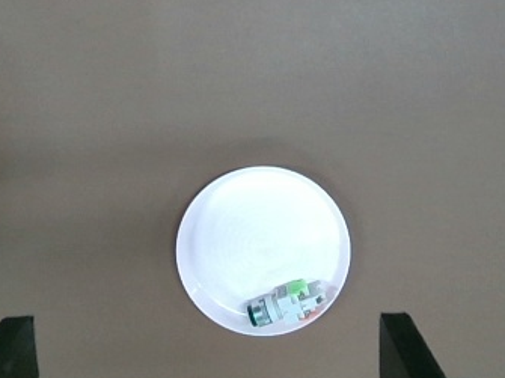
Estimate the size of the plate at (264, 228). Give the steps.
Actual size ≈ 18.5 cm
Opposite edges: (177, 250), (350, 250)
Apparent size = 350 − 177 = 173 px
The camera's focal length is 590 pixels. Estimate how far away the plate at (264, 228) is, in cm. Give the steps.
Depth = focal length × actual size ÷ apparent size = 590 × 18.5 ÷ 173 = 63.1 cm
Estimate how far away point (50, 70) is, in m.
0.620
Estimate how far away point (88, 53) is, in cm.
61.8
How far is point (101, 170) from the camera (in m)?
0.629
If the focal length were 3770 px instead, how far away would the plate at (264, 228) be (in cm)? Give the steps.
Depth = focal length × actual size ÷ apparent size = 3770 × 18.5 ÷ 173 = 403.2 cm
